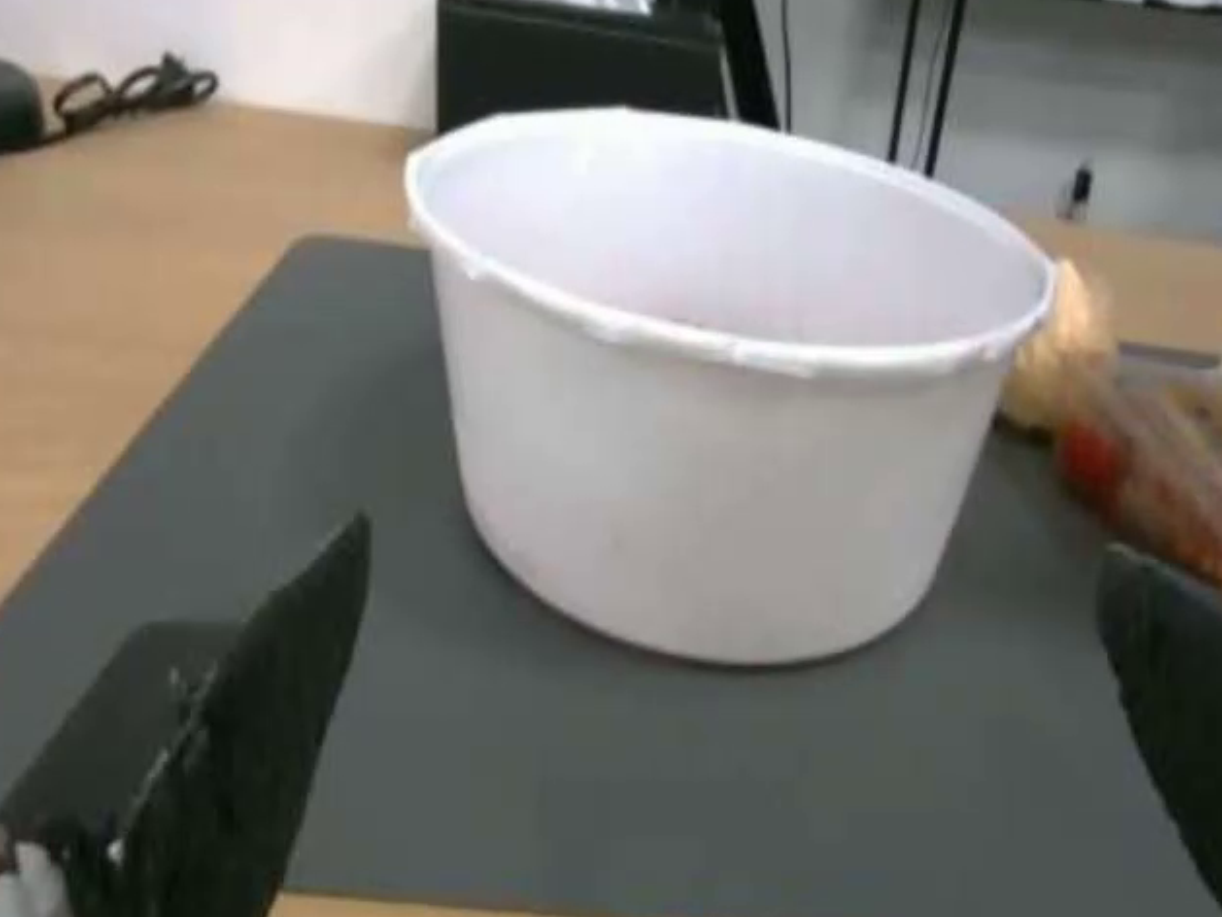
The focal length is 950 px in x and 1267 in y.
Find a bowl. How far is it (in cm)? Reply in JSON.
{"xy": [725, 379], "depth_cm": 26.9}
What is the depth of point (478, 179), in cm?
39.5
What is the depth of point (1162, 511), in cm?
38.6
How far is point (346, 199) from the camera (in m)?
0.65
